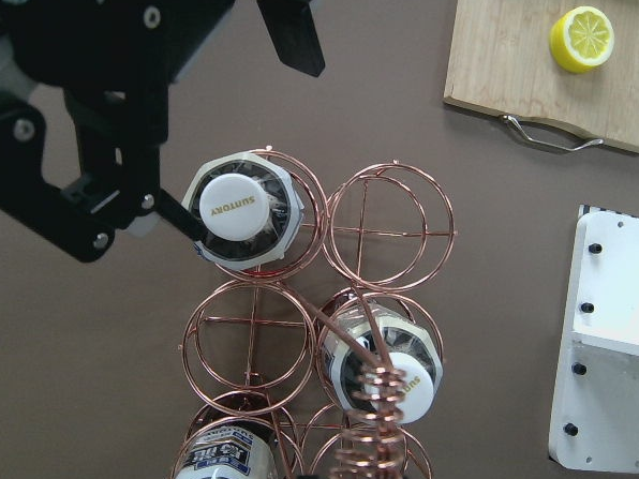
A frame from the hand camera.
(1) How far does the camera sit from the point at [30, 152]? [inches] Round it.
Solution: 5 in.
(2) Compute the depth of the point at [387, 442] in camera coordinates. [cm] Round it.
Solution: Depth: 24 cm.
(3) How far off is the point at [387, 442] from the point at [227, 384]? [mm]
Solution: It comes to 200 mm.
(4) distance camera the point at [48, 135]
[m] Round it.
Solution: Depth: 0.41 m.
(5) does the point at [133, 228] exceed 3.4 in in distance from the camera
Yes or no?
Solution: yes
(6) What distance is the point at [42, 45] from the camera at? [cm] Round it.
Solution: That's 11 cm.
